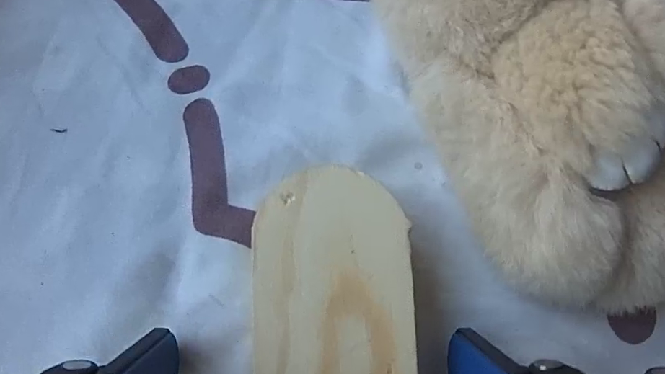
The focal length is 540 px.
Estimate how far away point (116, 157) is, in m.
0.180
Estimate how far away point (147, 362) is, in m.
0.125
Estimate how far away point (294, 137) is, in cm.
18.0
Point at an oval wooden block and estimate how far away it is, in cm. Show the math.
Location: (333, 310)
Edges: (253, 327), (414, 324)
Span in the image = √((414 - 253)² + (327 - 324)²) = 161 px
Real span ≈ 4.1 cm
Distance from the camera = focal length × real span / span in the image = 540 × 4.1 / 161 = 13.8 cm
